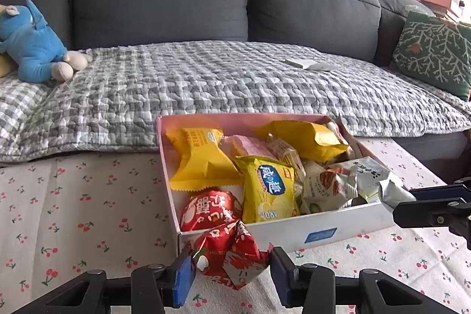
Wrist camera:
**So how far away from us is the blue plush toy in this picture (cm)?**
44.9 cm.

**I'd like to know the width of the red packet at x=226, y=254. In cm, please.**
3.2 cm.

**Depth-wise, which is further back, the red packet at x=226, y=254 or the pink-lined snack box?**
The pink-lined snack box.

